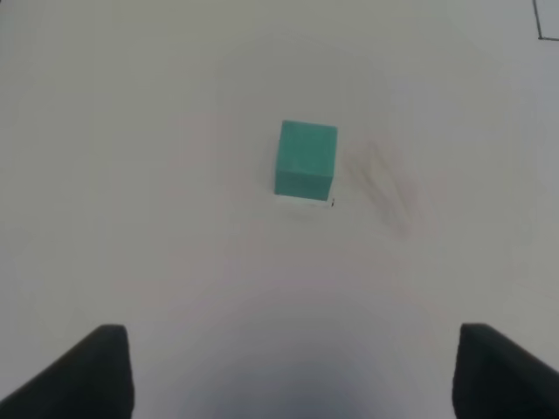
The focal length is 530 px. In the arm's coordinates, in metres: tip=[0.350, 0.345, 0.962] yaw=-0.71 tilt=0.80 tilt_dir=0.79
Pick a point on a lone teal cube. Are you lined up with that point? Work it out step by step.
Lone teal cube: pixel (306, 157)
Going straight down, the gripper lands at: (262, 402)
Error right in the image ~ 0.027 m
Error up in the image ~ 0.155 m
Image right, in the arm's axes = (cos(yaw), sin(yaw)) = (cos(-0.71), sin(-0.71)) = (0.758, -0.652)
Image up, in the arm's axes = (-sin(yaw), cos(yaw)) = (0.652, 0.758)
Move = error right * image right + error up * image up = 0.027 * (0.758, -0.652) + 0.155 * (0.652, 0.758) = (0.122, 0.100) m
New position = tip + move = (0.350, 0.345) + (0.122, 0.100) = (0.472, 0.445) m
Length of the move = sqrt(0.122**2 + 0.100**2) = 0.158 m
Lined up (within 0.02 m)? 0.158 >= 0.02, so no
